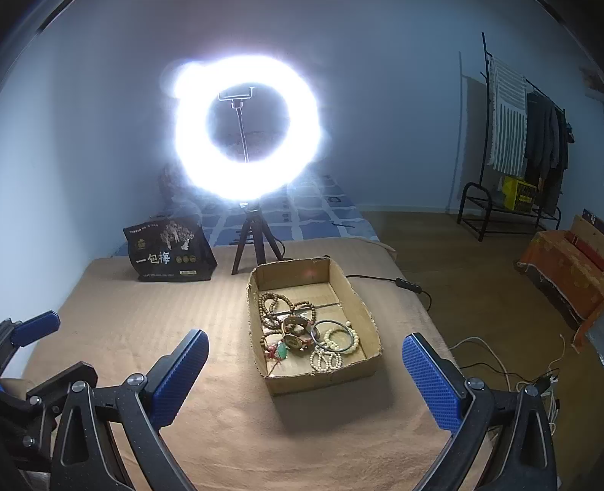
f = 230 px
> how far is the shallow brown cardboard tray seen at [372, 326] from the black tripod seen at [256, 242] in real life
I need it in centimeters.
approximately 28.9 centimeters
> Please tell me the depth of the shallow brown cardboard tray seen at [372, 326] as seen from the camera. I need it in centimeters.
approximately 32.5 centimeters
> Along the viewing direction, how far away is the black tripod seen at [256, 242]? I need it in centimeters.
approximately 48.8 centimeters
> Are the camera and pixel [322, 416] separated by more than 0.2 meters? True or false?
true
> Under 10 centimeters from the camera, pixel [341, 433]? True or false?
false
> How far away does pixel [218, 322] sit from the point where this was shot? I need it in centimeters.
approximately 41.7 centimeters
